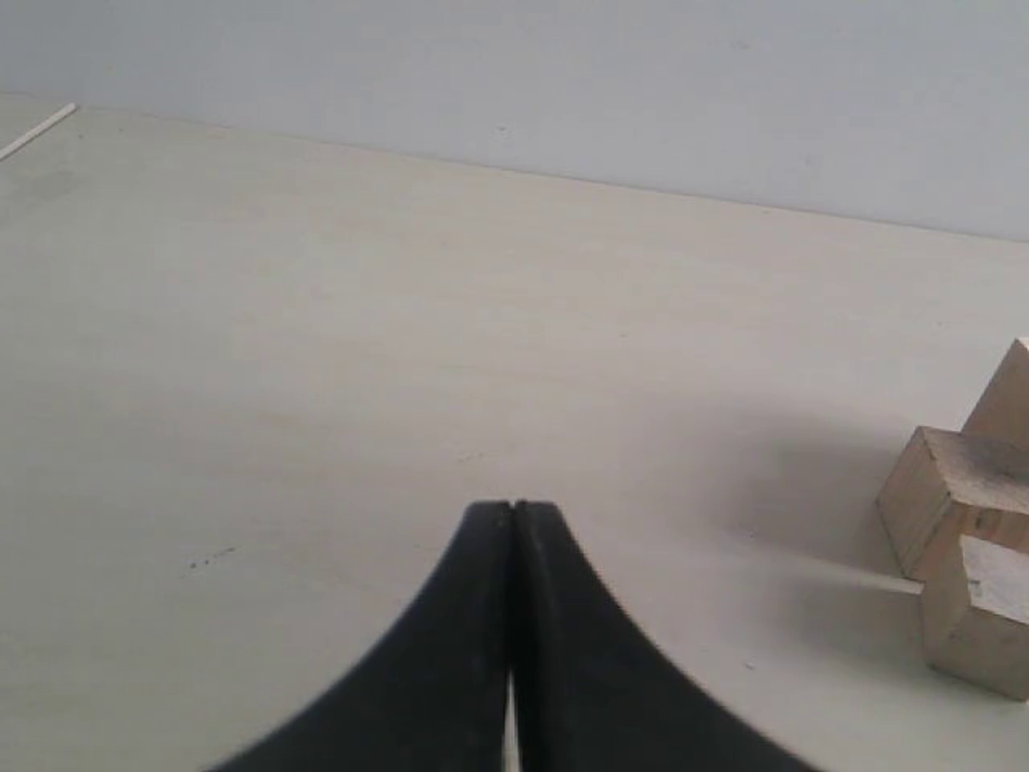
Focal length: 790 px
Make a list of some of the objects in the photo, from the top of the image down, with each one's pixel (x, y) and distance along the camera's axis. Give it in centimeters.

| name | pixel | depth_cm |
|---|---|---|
| wooden block | [1002, 410] | 39.1 |
| wooden block | [944, 486] | 33.8 |
| wooden block | [975, 610] | 29.6 |

